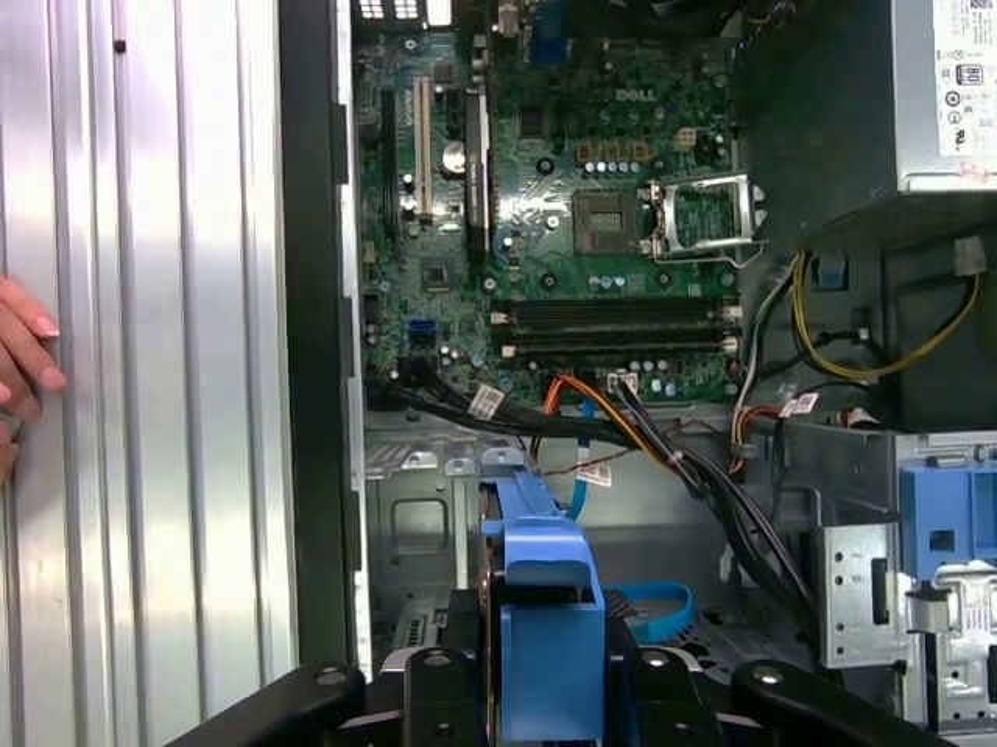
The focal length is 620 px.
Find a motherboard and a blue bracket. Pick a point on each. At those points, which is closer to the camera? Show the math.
Motherboard: at (514, 143), depth ≈ 40.3 cm
Blue bracket: at (552, 641), depth ≈ 11.5 cm
Depths: 11.5 < 40.3
Closer to the camera: blue bracket
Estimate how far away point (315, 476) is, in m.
0.238
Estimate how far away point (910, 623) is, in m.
0.264
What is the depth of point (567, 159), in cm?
40.4
